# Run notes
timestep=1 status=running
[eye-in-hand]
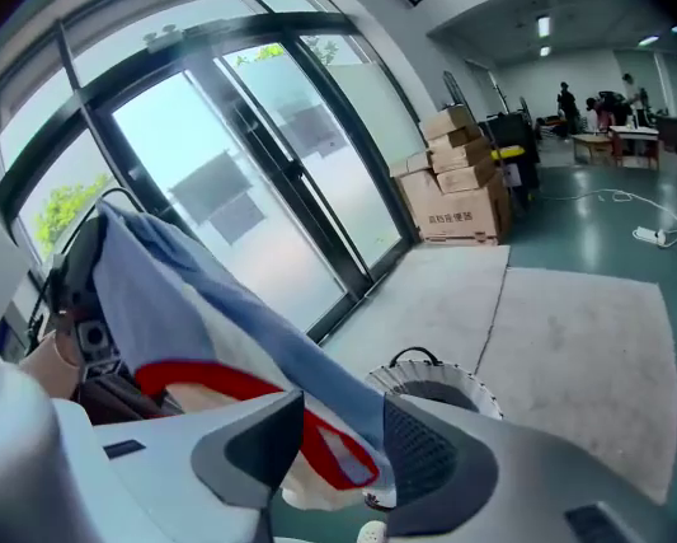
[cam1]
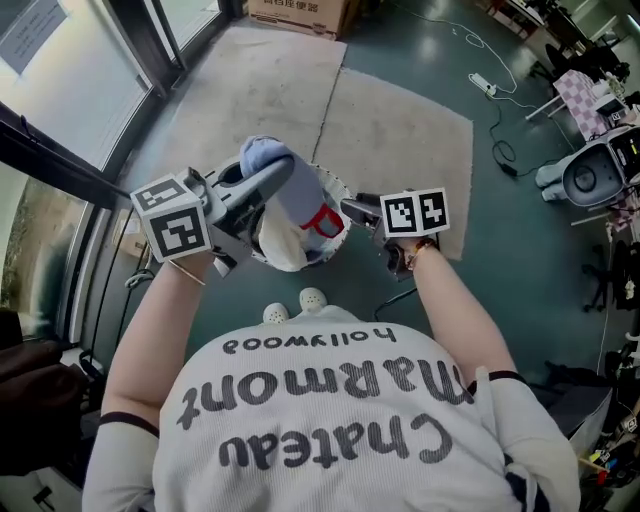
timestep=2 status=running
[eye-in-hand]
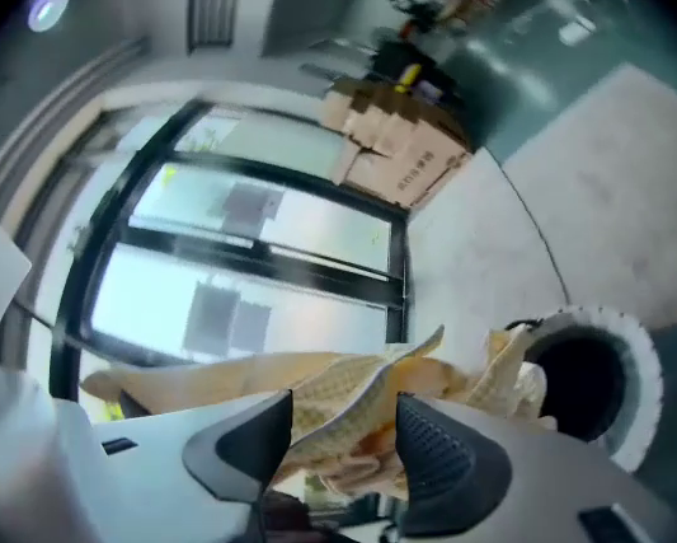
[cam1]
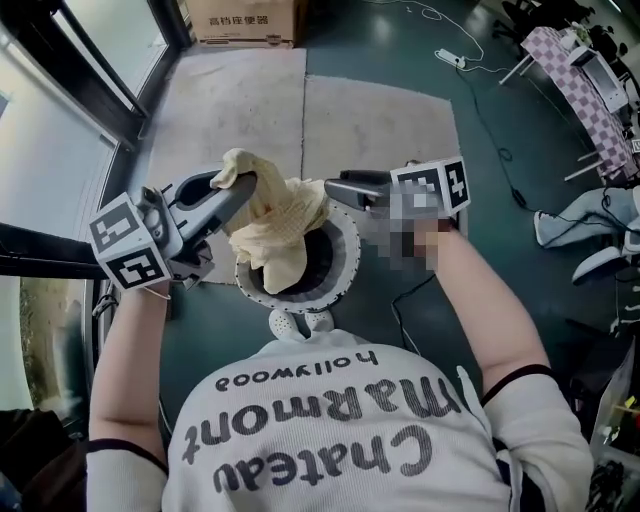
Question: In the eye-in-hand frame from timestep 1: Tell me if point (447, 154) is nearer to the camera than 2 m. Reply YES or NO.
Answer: YES

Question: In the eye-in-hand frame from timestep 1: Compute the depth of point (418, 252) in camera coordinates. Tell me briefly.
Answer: From the lens, point (418, 252) is about 1.770 m away.

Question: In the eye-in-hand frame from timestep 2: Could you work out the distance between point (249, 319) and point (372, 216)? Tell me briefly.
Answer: From point (249, 319) to point (372, 216) it is 1.310 m.

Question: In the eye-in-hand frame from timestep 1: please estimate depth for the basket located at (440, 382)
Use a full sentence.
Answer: From where the picture was taken, the basket located at (440, 382) is about 0.475 m away.

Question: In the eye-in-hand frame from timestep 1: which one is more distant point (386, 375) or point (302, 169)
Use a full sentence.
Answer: Comparing point (386, 375) with point (302, 169), the object at greater depth is point (302, 169).

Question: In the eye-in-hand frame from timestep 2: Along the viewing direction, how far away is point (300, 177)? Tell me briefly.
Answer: The photo places point (300, 177) at a depth of 1.547 m.

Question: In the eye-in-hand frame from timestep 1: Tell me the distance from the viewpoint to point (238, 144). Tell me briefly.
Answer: Along the camera's viewing axis, point (238, 144) is 1.107 m out.

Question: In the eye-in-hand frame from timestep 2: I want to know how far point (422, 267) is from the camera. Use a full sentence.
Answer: From where the picture was taken, point (422, 267) is about 1.341 m away.

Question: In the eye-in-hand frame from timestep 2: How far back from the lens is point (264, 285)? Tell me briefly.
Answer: The distance between the lens and point (264, 285) is 1.223 m.

